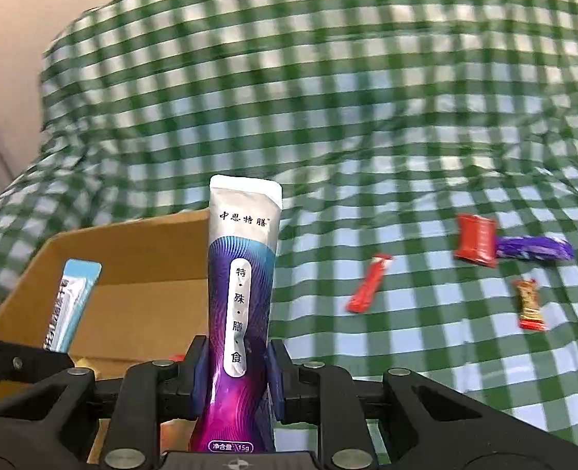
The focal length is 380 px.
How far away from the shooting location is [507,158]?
575mm

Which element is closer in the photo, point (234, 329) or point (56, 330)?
point (234, 329)

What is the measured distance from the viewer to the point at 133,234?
462mm

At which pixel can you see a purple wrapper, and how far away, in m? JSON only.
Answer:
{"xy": [534, 248], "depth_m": 0.407}

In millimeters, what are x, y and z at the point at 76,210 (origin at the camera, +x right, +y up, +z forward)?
(-381, 49, 622)

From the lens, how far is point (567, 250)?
380 millimetres

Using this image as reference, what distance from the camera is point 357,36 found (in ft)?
1.942

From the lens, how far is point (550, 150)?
55.6 cm

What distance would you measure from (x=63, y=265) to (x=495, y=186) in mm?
665

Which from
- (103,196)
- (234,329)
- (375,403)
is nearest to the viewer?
(375,403)

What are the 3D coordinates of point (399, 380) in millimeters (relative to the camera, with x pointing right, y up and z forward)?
(28, -35, 89)

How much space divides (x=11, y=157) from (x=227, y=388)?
1237 millimetres

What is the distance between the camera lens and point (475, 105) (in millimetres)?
603

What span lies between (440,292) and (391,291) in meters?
0.060

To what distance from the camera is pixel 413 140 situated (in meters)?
0.640

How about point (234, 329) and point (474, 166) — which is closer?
point (234, 329)

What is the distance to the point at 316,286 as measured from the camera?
0.479 metres

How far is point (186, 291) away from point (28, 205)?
1.111 ft
